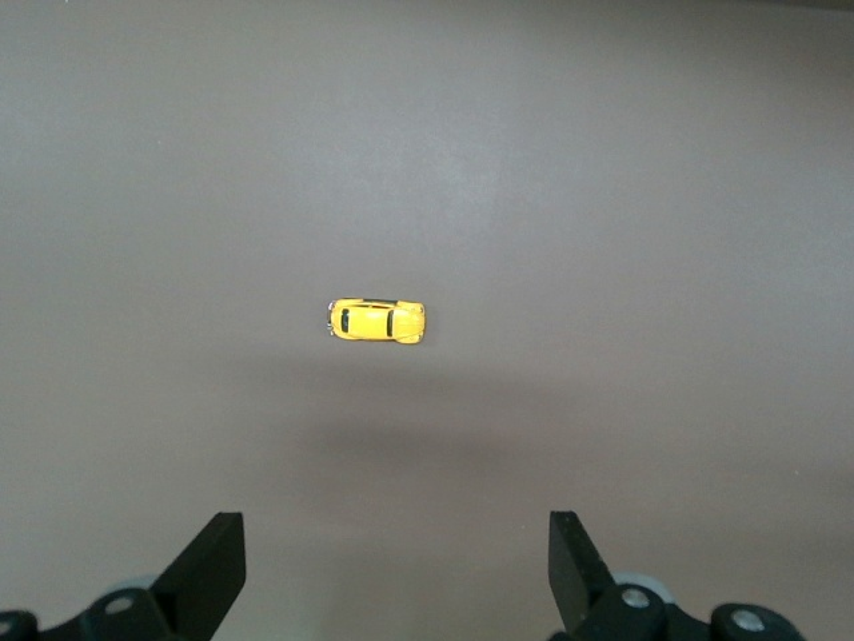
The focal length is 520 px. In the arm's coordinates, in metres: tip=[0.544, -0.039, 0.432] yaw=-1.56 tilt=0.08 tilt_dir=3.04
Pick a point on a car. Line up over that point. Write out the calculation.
Car: at (376, 319)
Spot straight below the gripper: (425, 321)
Error right in the image ≈ -0.053 m
Error up in the image ≈ 0.005 m
Image right, in the arm's axes = (cos(yaw), sin(yaw)) = (cos(-1.56), sin(-1.56)) = (0.011, -1.000)
Image up, in the arm's axes = (-sin(yaw), cos(yaw)) = (1.000, 0.011)
Move = error right × image right + error up × image up = -0.053 × (0.011, -1.000) + 0.005 × (1.000, 0.011) = (0.004, 0.053) m
Target = tip + move = (0.544, -0.039) + (0.004, 0.053) = (0.548, 0.014) m
Distance to move = √(0.004² + 0.053²) = 0.053 m
Lined up before the move (within 0.02 m)? 0.053 ≥ 0.02, so no
